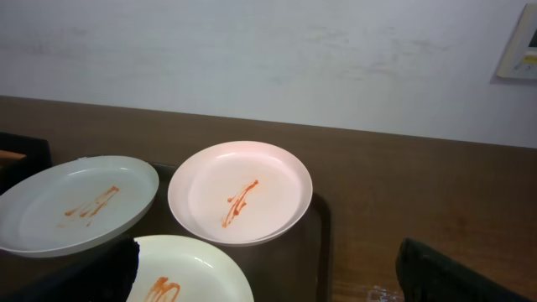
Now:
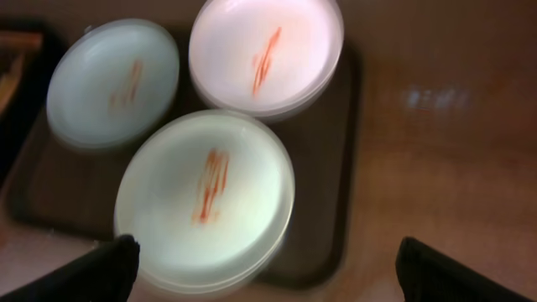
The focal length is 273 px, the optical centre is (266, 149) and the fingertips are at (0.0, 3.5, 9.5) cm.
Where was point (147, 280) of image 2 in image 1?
out of view
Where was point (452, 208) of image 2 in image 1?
out of view
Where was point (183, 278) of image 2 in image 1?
out of view
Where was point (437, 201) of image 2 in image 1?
out of view
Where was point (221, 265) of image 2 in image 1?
out of view
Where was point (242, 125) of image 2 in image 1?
[203, 253]
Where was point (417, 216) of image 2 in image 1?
out of view
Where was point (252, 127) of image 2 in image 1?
[215, 255]
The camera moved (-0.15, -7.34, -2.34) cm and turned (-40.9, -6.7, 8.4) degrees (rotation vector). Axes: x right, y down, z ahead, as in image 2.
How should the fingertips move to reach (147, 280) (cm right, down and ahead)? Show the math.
In image 1: out of view, so can't triangulate
Depth: about 27.8 cm
Right of the camera = (x - centre x) * depth / focal length = (147 - 266) * 27.8 / 273 = -12.1 cm
Down from the camera = (y - centre y) * depth / focal length = (280 - 149) * 27.8 / 273 = 13.3 cm
Offset = (right, down, depth) - fingertips = (-12.1, 13.3, 27.8) - (0.0, 3.5, 9.5) = (-12.1, 9.8, 18.3) cm
Would closing now pinch that exact spot? no
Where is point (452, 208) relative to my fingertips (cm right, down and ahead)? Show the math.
In image 1: out of view, so can't triangulate
Depth: about 27.2 cm
Right of the camera: about 18.8 cm
Down from the camera: about 5.9 cm
Offset = (right, down, depth) - fingertips = (18.8, 5.9, 27.2) - (0.0, 3.5, 9.5) = (18.8, 2.4, 17.7) cm
Would closing now pinch that exact spot? no
